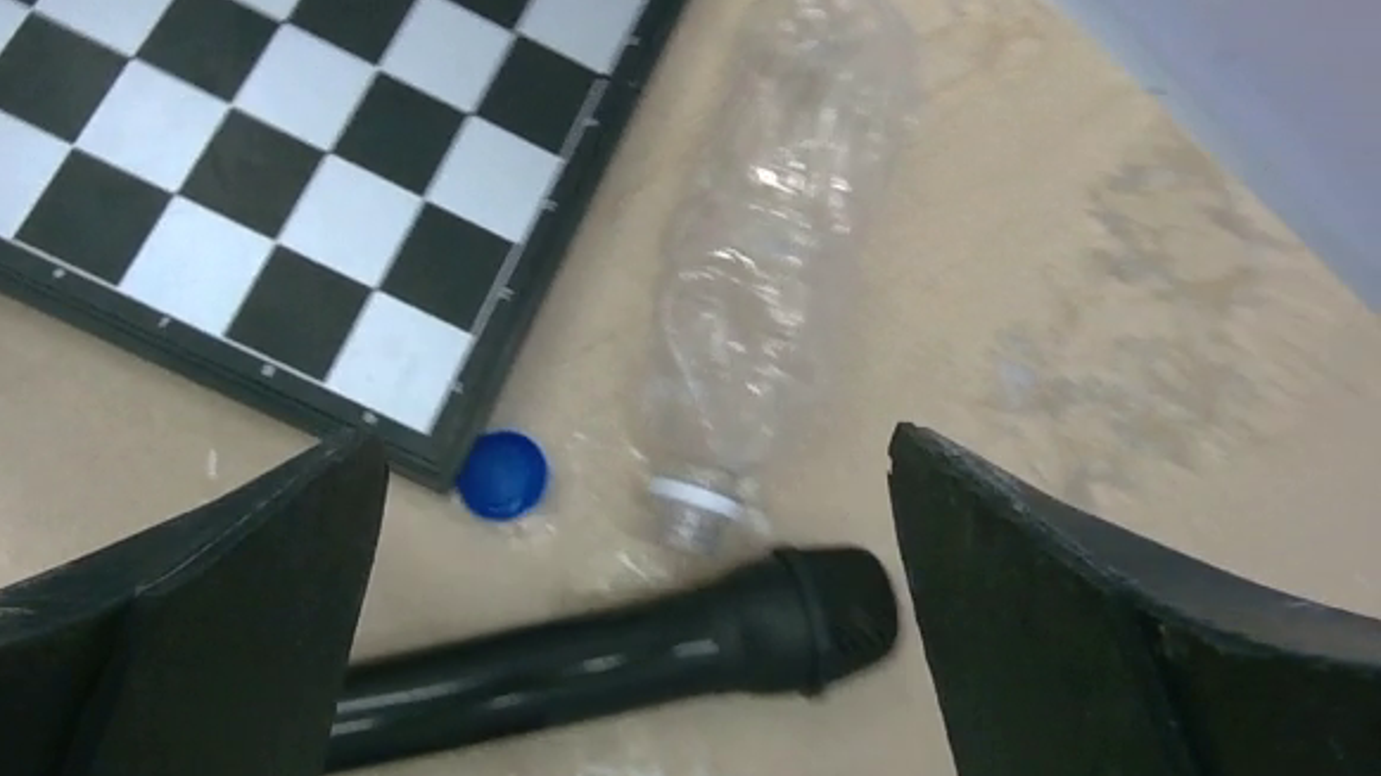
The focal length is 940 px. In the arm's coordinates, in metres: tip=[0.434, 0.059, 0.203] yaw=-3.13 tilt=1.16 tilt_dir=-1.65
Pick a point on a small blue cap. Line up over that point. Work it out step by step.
Small blue cap: at (504, 478)
Where the gripper would land: (531, 527)
Offset right in the picture: about -0.011 m
Offset up in the picture: about 0.014 m
Picture right, in the arm's axes = (cos(yaw), sin(yaw)) = (cos(-3.13), sin(-3.13)) = (-1.000, -0.012)
Picture up, in the arm's axes = (-sin(yaw), cos(yaw)) = (0.012, -1.000)
Move = offset right * picture right + offset up * picture up = -0.011 * (-1.000, -0.012) + 0.014 * (0.012, -1.000) = (0.011, -0.014) m
New position = tip + move = (0.434, 0.059) + (0.011, -0.014) = (0.445, 0.045) m
Length of the move = sqrt(0.011^2 + (-0.014)^2) = 0.018 m
Lined up to begin with (within 0.02 m)? 0.018 < 0.02, so yes
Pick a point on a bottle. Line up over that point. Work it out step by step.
Bottle: at (767, 229)
Where the gripper would land: (531, 527)
Offset right in the picture: about 0.086 m
Offset up in the picture: about 0.113 m
Picture right, in the arm's axes = (cos(yaw), sin(yaw)) = (cos(-3.13), sin(-3.13)) = (-1.000, -0.012)
Picture up, in the arm's axes = (-sin(yaw), cos(yaw)) = (0.012, -1.000)
Move = offset right * picture right + offset up * picture up = 0.086 * (-1.000, -0.012) + 0.113 * (0.012, -1.000) = (-0.085, -0.114) m
New position = tip + move = (0.434, 0.059) + (-0.085, -0.114) = (0.349, -0.055) m
Length of the move = sqrt((-0.085)^2 + (-0.114)^2) = 0.142 m
Lined up to begin with (within 0.02 m)? 0.142 >= 0.02, so no
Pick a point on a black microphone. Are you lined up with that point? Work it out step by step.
Black microphone: at (803, 618)
Where the gripper would land: (531, 527)
Offset right in the picture: about 0.080 m
Offset up in the picture: about -0.030 m
Picture right, in the arm's axes = (cos(yaw), sin(yaw)) = (cos(-3.13), sin(-3.13)) = (-1.000, -0.012)
Picture up, in the arm's axes = (-sin(yaw), cos(yaw)) = (0.012, -1.000)
Move = offset right * picture right + offset up * picture up = 0.080 * (-1.000, -0.012) + (-0.030) * (0.012, -1.000) = (-0.080, 0.029) m
New position = tip + move = (0.434, 0.059) + (-0.080, 0.029) = (0.354, 0.088) m
Length of the move = sqrt((-0.080)^2 + 0.029^2) = 0.085 m
Lined up (within 0.02 m)? 0.085 >= 0.02, so no
